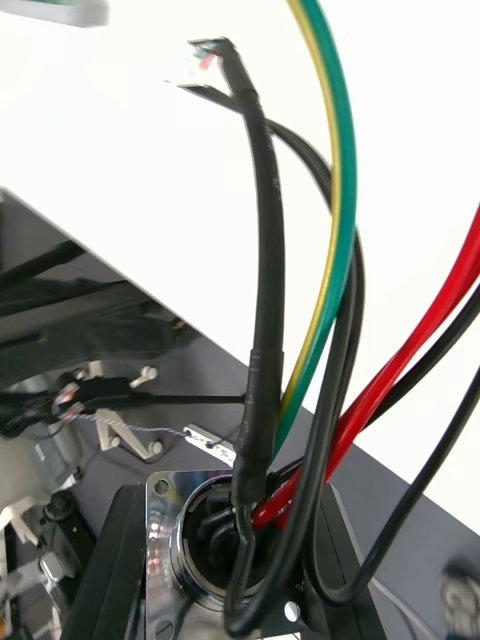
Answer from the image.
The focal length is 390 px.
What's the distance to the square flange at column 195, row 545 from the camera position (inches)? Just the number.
3.4
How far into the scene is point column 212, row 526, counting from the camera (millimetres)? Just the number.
90
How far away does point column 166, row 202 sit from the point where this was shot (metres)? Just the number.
0.472
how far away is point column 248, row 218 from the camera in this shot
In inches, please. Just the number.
15.7
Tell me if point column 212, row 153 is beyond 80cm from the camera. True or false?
False
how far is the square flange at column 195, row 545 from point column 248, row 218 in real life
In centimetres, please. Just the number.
34.7
